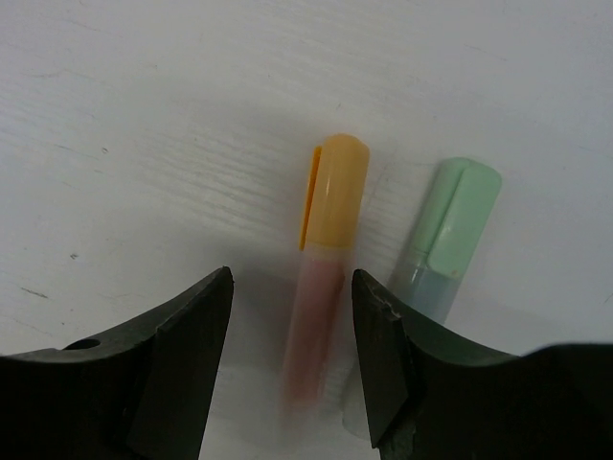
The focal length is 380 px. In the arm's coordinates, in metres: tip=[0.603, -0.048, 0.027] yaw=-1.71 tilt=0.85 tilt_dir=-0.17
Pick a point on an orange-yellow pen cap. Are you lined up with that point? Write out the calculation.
Orange-yellow pen cap: at (334, 195)
Going straight down, the gripper lands at: (291, 274)
Gap right in the picture ≈ 0.016 m
Gap up in the picture ≈ 0.032 m
Picture right, in the arm's axes = (cos(yaw), sin(yaw)) = (cos(-1.71), sin(-1.71)) = (-0.139, -0.990)
Picture up, in the arm's axes = (-sin(yaw), cos(yaw)) = (0.990, -0.139)
Move = gap right × picture right + gap up × picture up = 0.016 × (-0.139, -0.990) + 0.032 × (0.990, -0.139) = (0.029, -0.020) m
Goal = tip + move = (0.603, -0.048) + (0.029, -0.020) = (0.632, -0.068) m
Distance to move = √(0.029² + (-0.020)²) = 0.035 m
Lined up (within 0.02 m)? 0.035 ≥ 0.02, so no
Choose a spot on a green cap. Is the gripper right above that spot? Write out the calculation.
Green cap: at (460, 217)
Going straight down, the gripper lands at: (291, 274)
Gap right in the picture ≈ 0.064 m
Gap up in the picture ≈ 0.025 m
Picture right, in the arm's axes = (cos(yaw), sin(yaw)) = (cos(-1.71), sin(-1.71)) = (-0.139, -0.990)
Picture up, in the arm's axes = (-sin(yaw), cos(yaw)) = (0.990, -0.139)
Move = gap right × picture right + gap up × picture up = 0.064 × (-0.139, -0.990) + 0.025 × (0.990, -0.139) = (0.016, -0.067) m
Goal = tip + move = (0.603, -0.048) + (0.016, -0.067) = (0.619, -0.115) m
Distance to move = √(0.016² + (-0.067)²) = 0.069 m
Lined up (within 0.02 m)? 0.069 ≥ 0.02, so no
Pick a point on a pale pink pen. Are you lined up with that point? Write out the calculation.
Pale pink pen: at (316, 325)
Going straight down, the gripper lands at: (291, 274)
Gap right in the picture ≈ 0.011 m
Gap up in the picture ≈ -0.018 m
Picture right, in the arm's axes = (cos(yaw), sin(yaw)) = (cos(-1.71), sin(-1.71)) = (-0.139, -0.990)
Picture up, in the arm's axes = (-sin(yaw), cos(yaw)) = (0.990, -0.139)
Move = gap right × picture right + gap up × picture up = 0.011 × (-0.139, -0.990) + (-0.018) × (0.990, -0.139) = (-0.019, -0.008) m
Goal = tip + move = (0.603, -0.048) + (-0.019, -0.008) = (0.584, -0.056) m
Distance to move = √((-0.019)² + (-0.008)²) = 0.021 m
Lined up (within 0.02 m)? 0.021 ≥ 0.02, so no
